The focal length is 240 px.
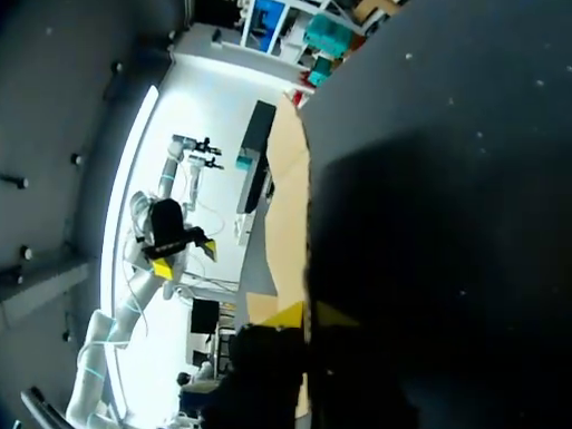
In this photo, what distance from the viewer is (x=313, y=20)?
1829mm

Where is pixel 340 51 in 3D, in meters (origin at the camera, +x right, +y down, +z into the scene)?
(0.554, -1.775, 2.040)

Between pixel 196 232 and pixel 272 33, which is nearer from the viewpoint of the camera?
pixel 196 232

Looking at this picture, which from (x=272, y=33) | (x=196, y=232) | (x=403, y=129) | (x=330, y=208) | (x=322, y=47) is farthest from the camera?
(x=272, y=33)

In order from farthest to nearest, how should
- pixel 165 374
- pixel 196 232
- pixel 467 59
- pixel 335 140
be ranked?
pixel 165 374, pixel 196 232, pixel 335 140, pixel 467 59

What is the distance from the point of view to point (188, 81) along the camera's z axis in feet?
9.76

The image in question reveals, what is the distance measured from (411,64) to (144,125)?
3505mm

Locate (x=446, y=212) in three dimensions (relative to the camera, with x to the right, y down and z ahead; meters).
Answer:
(0.085, -0.001, 0.103)

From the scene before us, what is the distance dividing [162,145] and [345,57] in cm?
266.9

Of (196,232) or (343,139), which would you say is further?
(196,232)

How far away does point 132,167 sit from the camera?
281.0 cm

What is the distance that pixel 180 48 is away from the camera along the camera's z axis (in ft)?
8.64

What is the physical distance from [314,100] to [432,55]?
13.90 inches

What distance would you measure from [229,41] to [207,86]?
2.564ft

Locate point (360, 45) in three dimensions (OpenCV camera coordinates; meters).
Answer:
(0.779, -1.879, 1.982)

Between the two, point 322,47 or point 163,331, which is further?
point 163,331

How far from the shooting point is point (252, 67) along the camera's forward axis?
296.1 centimetres

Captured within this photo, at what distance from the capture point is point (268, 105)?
4.464 feet

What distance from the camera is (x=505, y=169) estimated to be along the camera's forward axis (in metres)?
0.07

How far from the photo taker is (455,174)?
101 millimetres

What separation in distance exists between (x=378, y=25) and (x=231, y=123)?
2.35 meters

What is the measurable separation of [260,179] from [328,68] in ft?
6.27

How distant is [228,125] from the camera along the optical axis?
314.5cm
